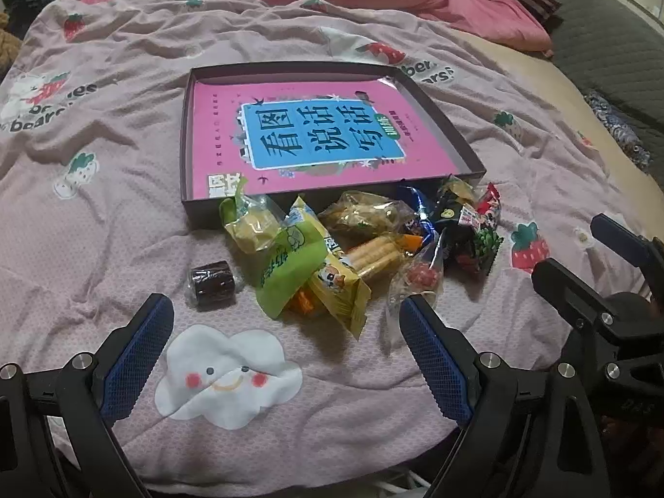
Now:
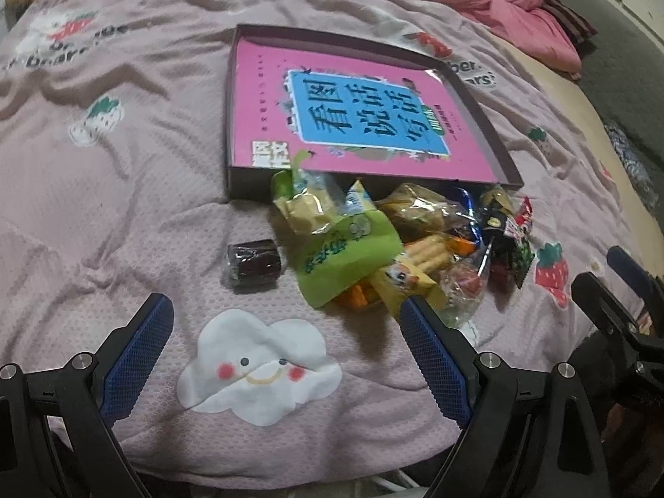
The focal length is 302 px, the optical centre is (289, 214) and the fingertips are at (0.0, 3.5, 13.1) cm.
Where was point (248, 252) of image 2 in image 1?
[202, 274]
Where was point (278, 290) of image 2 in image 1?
[237, 306]
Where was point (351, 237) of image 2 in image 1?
[291, 249]
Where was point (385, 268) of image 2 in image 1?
[318, 271]
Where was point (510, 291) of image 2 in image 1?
[482, 279]
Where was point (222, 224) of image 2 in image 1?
[183, 253]
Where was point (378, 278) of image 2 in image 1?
[314, 282]
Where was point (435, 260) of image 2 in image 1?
[382, 260]
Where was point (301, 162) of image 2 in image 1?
[243, 188]
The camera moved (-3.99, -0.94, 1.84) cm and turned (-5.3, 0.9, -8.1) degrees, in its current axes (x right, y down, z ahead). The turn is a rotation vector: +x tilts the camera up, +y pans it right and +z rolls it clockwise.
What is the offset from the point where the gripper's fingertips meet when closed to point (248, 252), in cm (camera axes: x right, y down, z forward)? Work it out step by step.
Same point in image 1: (202, 274)
Lens distortion: small
Without the rotation = (202, 274) rotated by (5.3, -0.9, 8.1) degrees = (192, 233)
Disparity in x = 192 - 248 = -56 px
Pixels from centre = 192 - 289 = -97 px
Depth = (focal length * move right - pixels from centre * move ahead) / disparity = (302 * (-3.99) - (-97) * 1.84) / (-56) = (-1204.98 - (-178.48)) / (-56) = -1026.5 / (-56) = 18.3 cm
Right of the camera = (x - centre x) * depth / focal length = (248 - 289) * 18.3 / 302 = -2.5 cm
Down from the camera = (y - centre y) * depth / focal length = (252 - 214) * 18.3 / 302 = 2.3 cm
From the fingertips = (right, down, depth) - fingertips = (-2.5, 2.3, 18.3) - (0.0, 3.5, 13.1) = (-2.5, -1.2, 5.2) cm
Between the fingers? no
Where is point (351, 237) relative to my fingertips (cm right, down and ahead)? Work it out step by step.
Same point in image 1: (291, 249)
Lens distortion: small
Without the rotation = (291, 249) rotated by (5.3, -0.9, 8.1) degrees = (283, 221)
Disparity in x = 283 - 351 = -68 px
Pixels from centre = 283 - 289 = -6 px
Depth = (focal length * move right - pixels from centre * move ahead) / disparity = (302 * (-3.99) - (-6) * 1.84) / (-68) = (-1204.98 - (-11.04)) / (-68) = -1193.94 / (-68) = 17.6 cm
Right of the camera = (x - centre x) * depth / focal length = (351 - 289) * 17.6 / 302 = 3.6 cm
Down from the camera = (y - centre y) * depth / focal length = (237 - 214) * 17.6 / 302 = 1.3 cm
From the fingertips = (right, down, depth) - fingertips = (3.6, 1.3, 17.6) - (0.0, 3.5, 13.1) = (3.6, -2.2, 4.5) cm
Between the fingers? no
